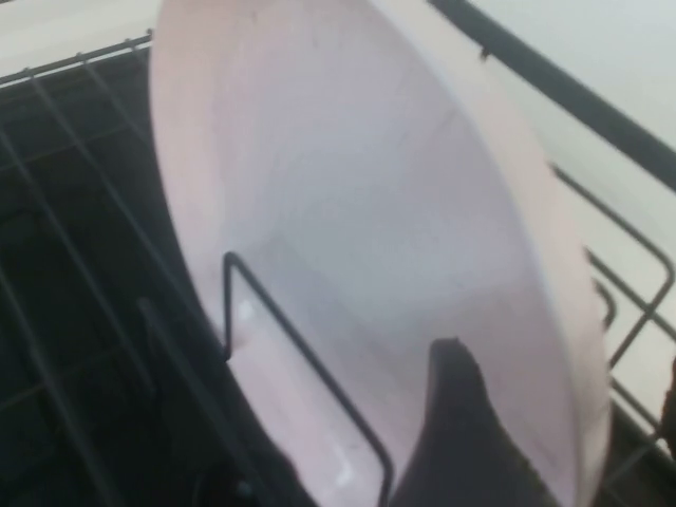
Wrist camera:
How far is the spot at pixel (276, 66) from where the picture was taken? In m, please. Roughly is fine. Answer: roughly 0.18 m
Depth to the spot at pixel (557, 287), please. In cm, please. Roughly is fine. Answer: roughly 10 cm
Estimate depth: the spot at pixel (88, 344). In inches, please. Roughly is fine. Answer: roughly 11 in
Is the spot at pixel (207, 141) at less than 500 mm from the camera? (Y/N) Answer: Y
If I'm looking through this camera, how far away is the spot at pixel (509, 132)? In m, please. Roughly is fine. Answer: roughly 0.11 m
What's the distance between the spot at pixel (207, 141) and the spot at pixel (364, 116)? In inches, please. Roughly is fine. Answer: roughly 3 in
